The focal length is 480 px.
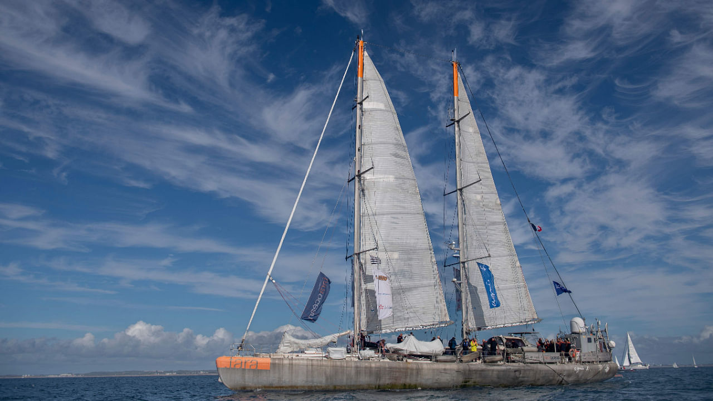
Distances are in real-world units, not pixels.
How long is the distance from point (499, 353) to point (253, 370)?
1671 cm

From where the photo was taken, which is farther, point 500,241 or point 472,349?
point 500,241

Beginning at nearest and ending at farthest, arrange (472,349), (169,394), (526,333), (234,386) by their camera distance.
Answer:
(234,386)
(472,349)
(526,333)
(169,394)

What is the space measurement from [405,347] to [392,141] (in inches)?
605

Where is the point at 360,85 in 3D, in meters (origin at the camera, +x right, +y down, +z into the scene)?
(0.28, -8.76, 36.34)

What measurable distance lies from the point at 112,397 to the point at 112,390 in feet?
88.8

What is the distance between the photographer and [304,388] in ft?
83.8

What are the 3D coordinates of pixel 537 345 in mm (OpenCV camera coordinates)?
(13136, 10472, 34594)

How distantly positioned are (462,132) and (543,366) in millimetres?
19756

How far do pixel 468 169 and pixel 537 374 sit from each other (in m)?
16.9

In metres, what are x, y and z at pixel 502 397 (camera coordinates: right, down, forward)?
(7.80, 10.58, 25.58)

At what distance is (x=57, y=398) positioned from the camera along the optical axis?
41.4m

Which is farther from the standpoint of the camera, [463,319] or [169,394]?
[169,394]

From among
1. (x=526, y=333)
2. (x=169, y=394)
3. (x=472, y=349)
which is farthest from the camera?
(x=169, y=394)

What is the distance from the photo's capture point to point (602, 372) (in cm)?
3603

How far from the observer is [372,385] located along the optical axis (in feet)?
86.7

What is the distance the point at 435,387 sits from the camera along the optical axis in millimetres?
28219

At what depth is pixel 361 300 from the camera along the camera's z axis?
32250mm

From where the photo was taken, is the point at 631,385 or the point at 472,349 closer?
the point at 472,349

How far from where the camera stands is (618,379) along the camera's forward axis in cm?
4447

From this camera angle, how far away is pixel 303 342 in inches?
1097

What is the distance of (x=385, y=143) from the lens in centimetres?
3622

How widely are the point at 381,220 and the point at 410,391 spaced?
1208 cm
